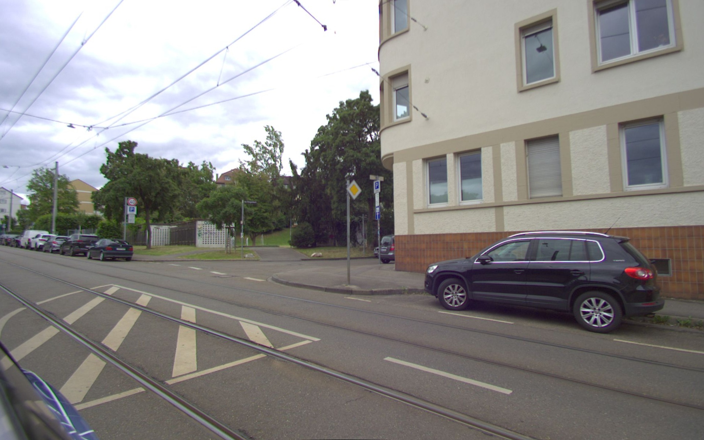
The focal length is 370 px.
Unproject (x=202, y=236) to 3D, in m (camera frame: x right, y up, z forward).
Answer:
(-13.83, -1.64, 35.21)

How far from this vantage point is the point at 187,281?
11956mm

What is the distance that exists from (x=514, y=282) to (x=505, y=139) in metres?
5.53

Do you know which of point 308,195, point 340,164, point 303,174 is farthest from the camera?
point 303,174

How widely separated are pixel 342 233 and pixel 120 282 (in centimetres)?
2346

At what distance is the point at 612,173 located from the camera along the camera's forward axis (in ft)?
30.3

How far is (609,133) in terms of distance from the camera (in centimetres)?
931

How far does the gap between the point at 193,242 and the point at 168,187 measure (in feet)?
24.3

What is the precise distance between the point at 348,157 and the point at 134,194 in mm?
21111

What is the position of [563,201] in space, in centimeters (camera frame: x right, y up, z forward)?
(586, 45, 988)

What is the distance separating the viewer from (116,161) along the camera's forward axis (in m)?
31.2

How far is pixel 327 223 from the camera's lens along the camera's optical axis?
36.6 metres

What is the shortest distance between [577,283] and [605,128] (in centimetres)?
529

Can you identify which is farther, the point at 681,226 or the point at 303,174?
the point at 303,174

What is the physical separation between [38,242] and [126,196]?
1238 cm

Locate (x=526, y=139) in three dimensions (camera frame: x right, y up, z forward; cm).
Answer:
(523, 224, 1064)

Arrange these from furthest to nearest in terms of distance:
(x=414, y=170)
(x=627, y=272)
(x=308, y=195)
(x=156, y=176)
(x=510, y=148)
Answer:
1. (x=308, y=195)
2. (x=156, y=176)
3. (x=414, y=170)
4. (x=510, y=148)
5. (x=627, y=272)

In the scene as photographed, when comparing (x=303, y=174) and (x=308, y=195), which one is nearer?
(x=308, y=195)

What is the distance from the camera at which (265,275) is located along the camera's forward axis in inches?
572

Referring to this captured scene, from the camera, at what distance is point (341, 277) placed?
1210 cm

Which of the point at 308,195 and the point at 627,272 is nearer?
the point at 627,272

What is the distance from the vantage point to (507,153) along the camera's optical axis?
35.7 ft

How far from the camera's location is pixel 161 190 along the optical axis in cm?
3164
